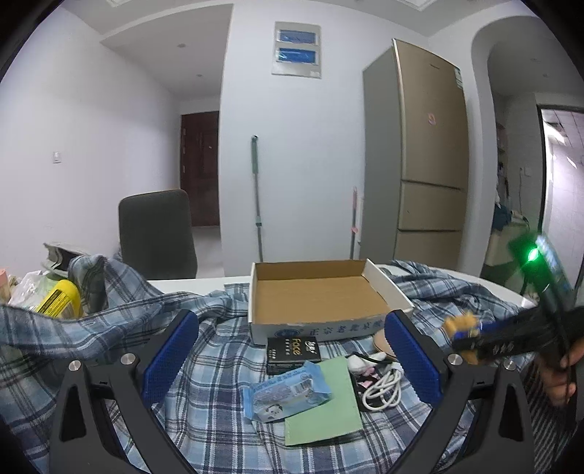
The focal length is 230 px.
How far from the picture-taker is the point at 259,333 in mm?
272

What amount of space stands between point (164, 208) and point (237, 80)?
0.96 m

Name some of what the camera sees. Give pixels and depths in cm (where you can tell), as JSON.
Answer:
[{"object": "yellow container", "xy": [60, 299]}, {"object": "fridge", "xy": [419, 152], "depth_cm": 91.9}, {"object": "black Face pack", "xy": [294, 354], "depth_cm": 24.4}, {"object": "green card", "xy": [324, 401], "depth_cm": 17.5}, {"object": "blue tissue pack", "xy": [288, 395], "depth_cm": 16.9}, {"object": "coiled white cable", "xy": [383, 388]}]

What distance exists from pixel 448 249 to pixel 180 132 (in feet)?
14.11

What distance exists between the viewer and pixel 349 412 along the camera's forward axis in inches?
6.13

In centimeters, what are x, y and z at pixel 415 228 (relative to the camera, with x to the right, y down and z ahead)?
(65.0, -9.2, 104.5)

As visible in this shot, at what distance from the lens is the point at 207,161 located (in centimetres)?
357.4

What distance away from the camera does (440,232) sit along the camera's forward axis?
3.508 ft

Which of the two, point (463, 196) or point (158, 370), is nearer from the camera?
point (158, 370)

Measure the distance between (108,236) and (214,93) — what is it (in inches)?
117.50

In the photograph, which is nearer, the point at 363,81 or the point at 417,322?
the point at 417,322

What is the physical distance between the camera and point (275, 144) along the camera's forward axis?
130.8cm

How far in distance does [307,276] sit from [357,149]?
1233 mm

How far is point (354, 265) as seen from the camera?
1.519ft

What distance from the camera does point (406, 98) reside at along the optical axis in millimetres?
825

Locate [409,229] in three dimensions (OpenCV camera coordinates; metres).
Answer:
(0.609, -0.087, 1.043)

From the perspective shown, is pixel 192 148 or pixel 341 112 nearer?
pixel 341 112

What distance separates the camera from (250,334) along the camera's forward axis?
27.2cm
